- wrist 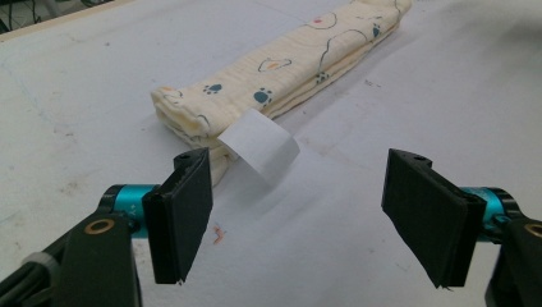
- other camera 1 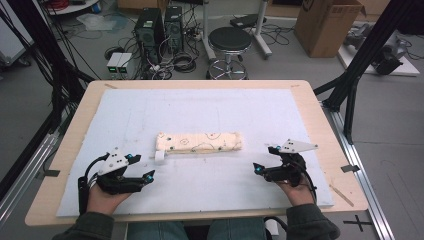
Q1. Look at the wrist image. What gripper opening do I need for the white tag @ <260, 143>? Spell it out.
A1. three centimetres

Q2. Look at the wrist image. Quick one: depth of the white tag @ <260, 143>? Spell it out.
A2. sixteen centimetres

